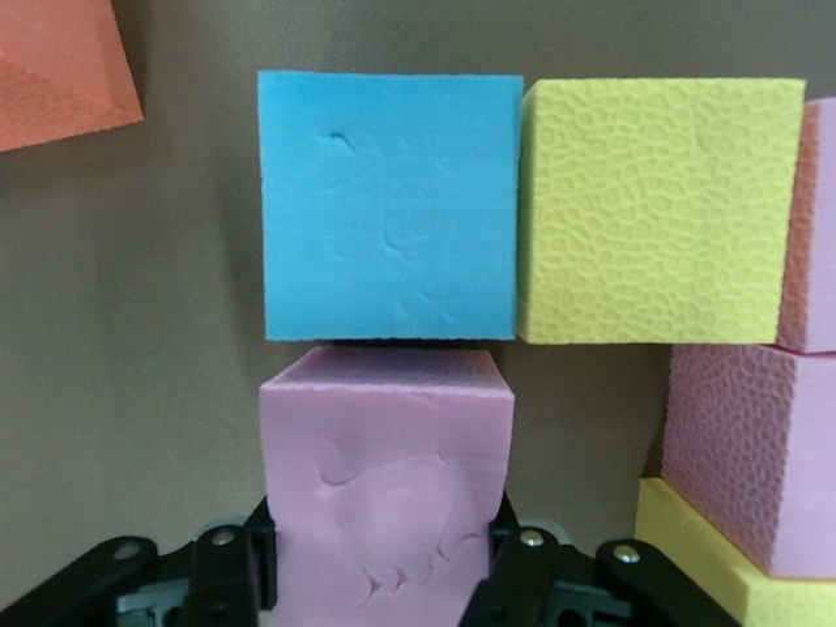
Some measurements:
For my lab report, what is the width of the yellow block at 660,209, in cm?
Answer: In reality, the yellow block at 660,209 is 6 centimetres wide.
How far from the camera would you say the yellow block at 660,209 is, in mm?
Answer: The yellow block at 660,209 has a depth from the camera of 112 millimetres.
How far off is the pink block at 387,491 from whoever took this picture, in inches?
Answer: The camera is separated from the pink block at 387,491 by 5 inches.
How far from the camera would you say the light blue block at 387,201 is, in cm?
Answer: The light blue block at 387,201 sits 11 centimetres from the camera.
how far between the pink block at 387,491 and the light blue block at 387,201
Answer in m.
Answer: As the crow flies, the pink block at 387,491 to the light blue block at 387,201 is 0.07 metres.
